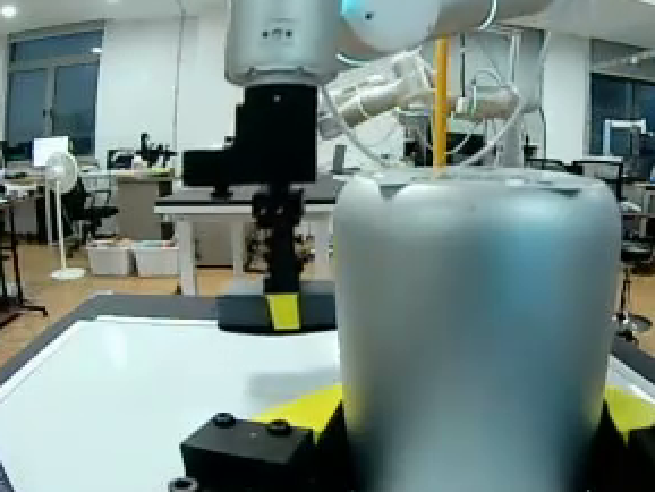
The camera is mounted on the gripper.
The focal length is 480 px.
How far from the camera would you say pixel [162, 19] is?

491.5cm

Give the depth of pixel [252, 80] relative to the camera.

35.4cm

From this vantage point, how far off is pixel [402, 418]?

7.8cm

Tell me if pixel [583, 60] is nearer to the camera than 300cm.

No

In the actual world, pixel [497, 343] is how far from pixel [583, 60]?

577.2cm

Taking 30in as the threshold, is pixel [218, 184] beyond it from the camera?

No

